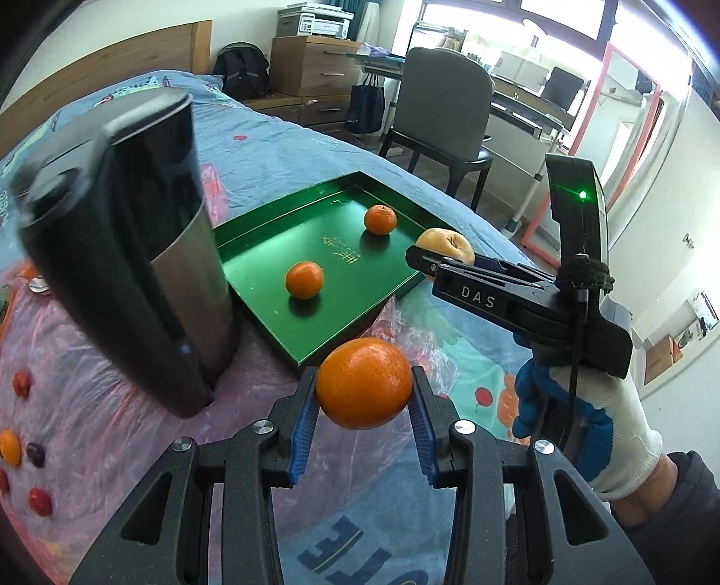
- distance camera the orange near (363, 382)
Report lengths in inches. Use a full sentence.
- The orange near (363, 382) appears at a camera distance of 3.8 in.
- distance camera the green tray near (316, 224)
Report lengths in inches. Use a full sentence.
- The green tray near (316, 224) appears at a camera distance of 15.3 in.
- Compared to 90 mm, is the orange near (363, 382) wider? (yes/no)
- No.
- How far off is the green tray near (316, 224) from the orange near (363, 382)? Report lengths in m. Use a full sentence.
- A string stretched from the orange near (363, 382) to the green tray near (316, 224) would measure 0.332 m.
